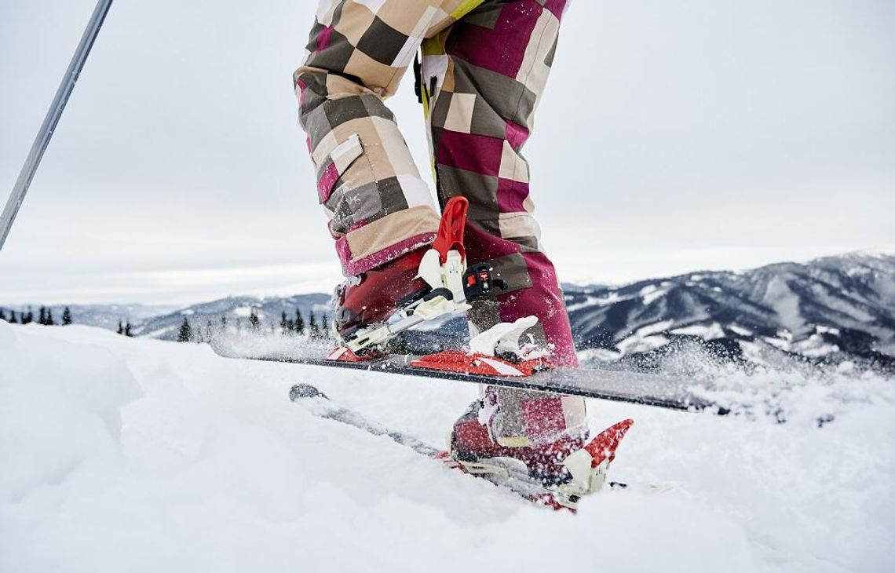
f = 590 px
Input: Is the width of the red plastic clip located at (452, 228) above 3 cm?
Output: Yes.
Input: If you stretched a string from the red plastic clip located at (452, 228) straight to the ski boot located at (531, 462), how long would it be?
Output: 51.7 cm.
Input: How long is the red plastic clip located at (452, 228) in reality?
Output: 12.8 cm.
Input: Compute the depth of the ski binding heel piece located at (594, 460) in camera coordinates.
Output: 106.4 cm.
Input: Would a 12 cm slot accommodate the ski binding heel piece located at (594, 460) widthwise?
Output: Yes.
